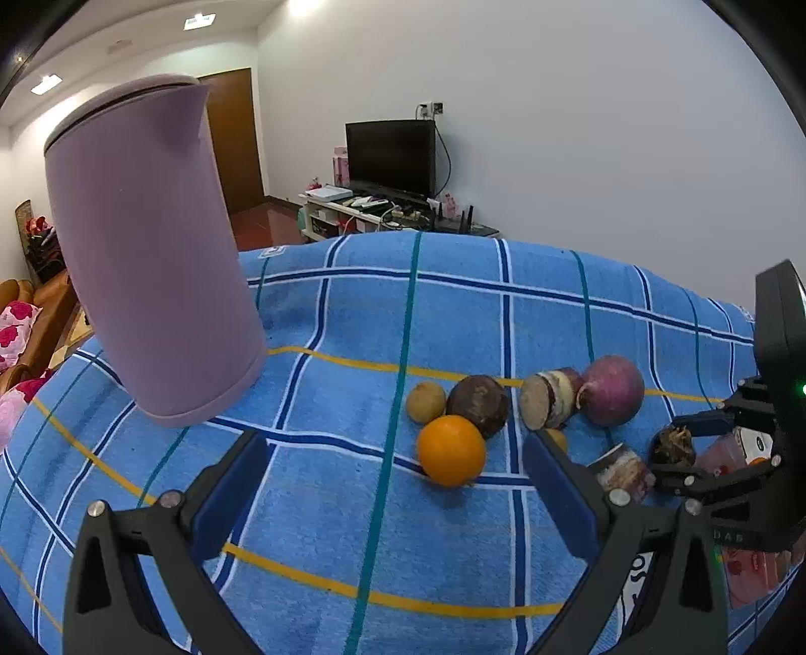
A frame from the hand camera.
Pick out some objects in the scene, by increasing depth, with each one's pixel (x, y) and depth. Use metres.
1. orange fruit: [451, 451]; 0.148 m
2. purple onion: [611, 393]; 0.162 m
3. dark brown round vegetable: [480, 399]; 0.180 m
4. small brown potato: [425, 402]; 0.185 m
5. black television: [387, 156]; 1.573 m
6. white tv stand: [365, 222]; 1.644 m
7. pink plastic package: [340, 159]; 1.943 m
8. brown wooden door: [230, 108]; 2.620 m

